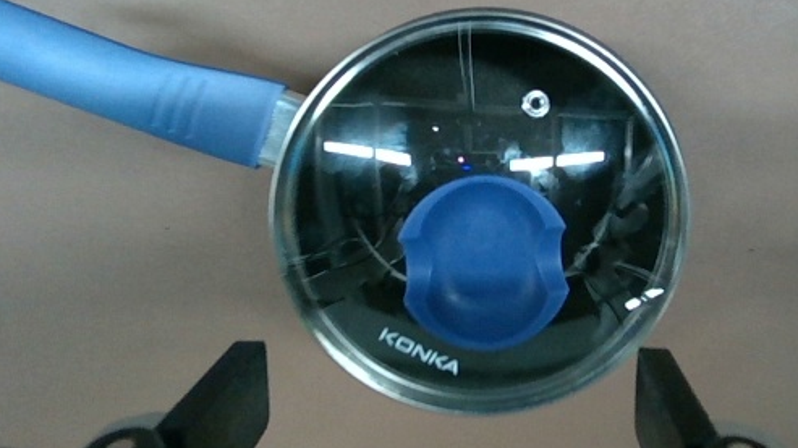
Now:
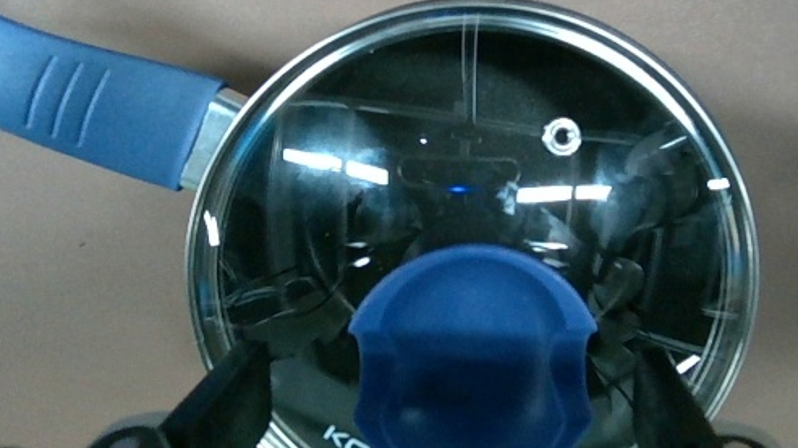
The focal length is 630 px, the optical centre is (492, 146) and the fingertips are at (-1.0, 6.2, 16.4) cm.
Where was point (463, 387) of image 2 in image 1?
[476, 277]
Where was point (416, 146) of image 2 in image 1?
[430, 133]
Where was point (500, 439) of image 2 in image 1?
[506, 309]
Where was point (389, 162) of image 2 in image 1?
[409, 147]
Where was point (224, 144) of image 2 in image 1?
[292, 131]
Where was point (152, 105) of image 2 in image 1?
[238, 104]
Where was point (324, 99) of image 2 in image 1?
[357, 97]
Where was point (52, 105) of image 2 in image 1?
[170, 109]
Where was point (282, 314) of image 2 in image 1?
[337, 267]
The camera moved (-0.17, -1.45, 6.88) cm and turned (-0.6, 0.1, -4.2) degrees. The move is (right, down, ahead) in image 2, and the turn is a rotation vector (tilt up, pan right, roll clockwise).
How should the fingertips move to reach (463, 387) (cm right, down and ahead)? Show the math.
Same point in image 1: (476, 277)
Lens distortion: small
Corrected for the turn = (476, 277) rotated by (0.6, -0.1, 4.2) degrees = (466, 269)
Disparity in y = 269 - 387 = -118 px
Pixels from centre = 269 - 146 = 123 px
Depth = (focal length × move down - pixels from centre × move ahead) / disparity = (630 × (-1.45) - 123 × 6.88) / (-118) = (-913.5 - 846.24) / (-118) = -1759.74 / (-118) = 14.9 cm
Right of the camera = (x - centre x) × depth / focal length = (463 - 492) × 14.9 / 630 = -0.7 cm
Down from the camera = (y - centre y) × depth / focal length = (387 - 146) × 14.9 / 630 = 5.7 cm
From the fingertips = (right, down, depth) - fingertips = (-0.7, 5.7, 14.9) - (-1.0, 6.2, 16.4) = (0.3, -0.5, -1.5) cm
Is that point where the fingertips would close? yes
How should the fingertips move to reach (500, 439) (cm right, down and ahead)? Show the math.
Same point in image 1: (506, 309)
Lens distortion: small
Corrected for the turn = (506, 309) rotated by (0.6, -0.1, 4.2) degrees = (493, 303)
Disparity in y = 303 - 439 = -136 px
Pixels from centre = 303 - 146 = 157 px
Depth = (focal length × move down - pixels from centre × move ahead) / disparity = (630 × (-1.45) - 157 × 6.88) / (-136) = (-913.5 - 1080.16) / (-136) = -1993.66 / (-136) = 14.7 cm
Right of the camera = (x - centre x) × depth / focal length = (500 - 492) × 14.7 / 630 = 0.2 cm
Down from the camera = (y - centre y) × depth / focal length = (439 - 146) × 14.7 / 630 = 6.8 cm
From the fingertips = (right, down, depth) - fingertips = (0.2, 6.8, 14.7) - (-1.0, 6.2, 16.4) = (1.2, 0.6, -1.7) cm
Is that point where the fingertips would close? yes
